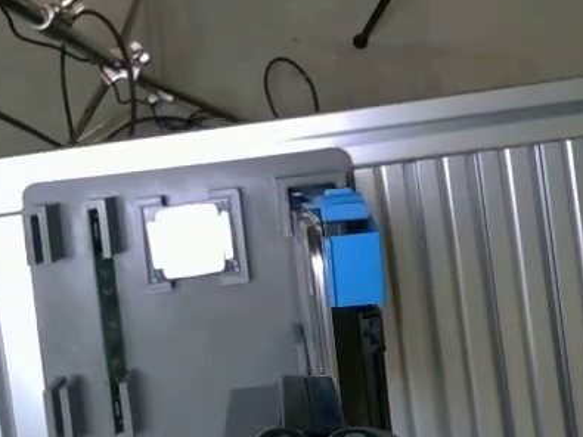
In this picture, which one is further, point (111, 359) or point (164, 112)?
point (164, 112)

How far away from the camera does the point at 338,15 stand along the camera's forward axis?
3.822 ft

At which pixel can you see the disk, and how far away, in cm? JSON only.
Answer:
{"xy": [350, 253], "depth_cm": 21.3}

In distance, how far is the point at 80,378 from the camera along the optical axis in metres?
0.366

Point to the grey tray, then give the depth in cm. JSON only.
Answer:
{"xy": [201, 358], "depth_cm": 36.9}

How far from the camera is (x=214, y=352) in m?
0.369

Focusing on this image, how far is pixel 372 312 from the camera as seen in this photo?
22.0 centimetres

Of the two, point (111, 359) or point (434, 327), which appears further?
point (434, 327)

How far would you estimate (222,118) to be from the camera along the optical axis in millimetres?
1037

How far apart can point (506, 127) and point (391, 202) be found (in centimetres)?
8.7

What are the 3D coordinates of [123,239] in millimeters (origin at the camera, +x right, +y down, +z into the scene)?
(-105, 13, 359)

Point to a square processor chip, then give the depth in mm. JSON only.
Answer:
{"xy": [189, 241], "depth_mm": 349}

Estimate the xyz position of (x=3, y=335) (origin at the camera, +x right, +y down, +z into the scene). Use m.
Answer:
(-0.185, 0.076, 0.369)

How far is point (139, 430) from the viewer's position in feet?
1.213

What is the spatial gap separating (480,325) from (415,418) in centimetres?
7.2

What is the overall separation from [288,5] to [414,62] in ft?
0.925

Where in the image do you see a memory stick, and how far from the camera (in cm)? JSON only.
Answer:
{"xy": [107, 297], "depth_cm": 34.7}

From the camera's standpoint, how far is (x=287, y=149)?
1.199 ft

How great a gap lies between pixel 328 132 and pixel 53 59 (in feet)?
3.192

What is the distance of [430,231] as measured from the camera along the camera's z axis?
375mm
